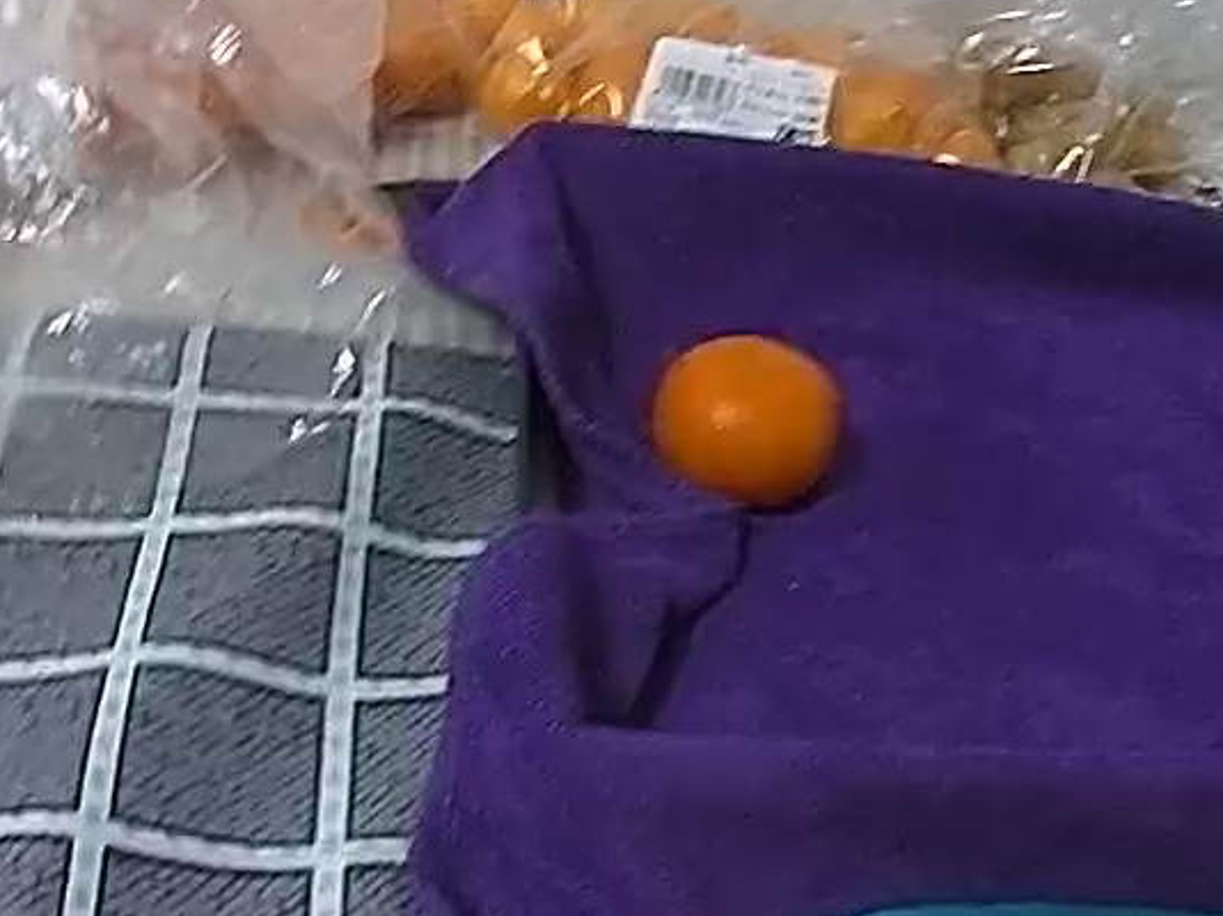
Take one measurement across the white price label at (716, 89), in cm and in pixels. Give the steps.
Real span ~ 5.7 cm
Edge pixels: (643, 80), (830, 103)
Span in pixels = sqrt((830 - 643)**2 + (103 - 80)**2) = 188 px
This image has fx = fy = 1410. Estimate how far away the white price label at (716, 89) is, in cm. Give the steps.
Distance from the camera = focal length * real span / span in pixels = 1410 * 5.7 / 188 = 42.8 cm
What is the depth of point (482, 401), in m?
0.324
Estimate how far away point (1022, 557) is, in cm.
31.6
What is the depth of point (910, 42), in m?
0.440
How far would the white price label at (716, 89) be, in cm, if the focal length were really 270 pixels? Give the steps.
Distance from the camera = focal length * real span / span in pixels = 270 * 5.7 / 188 = 8.2 cm
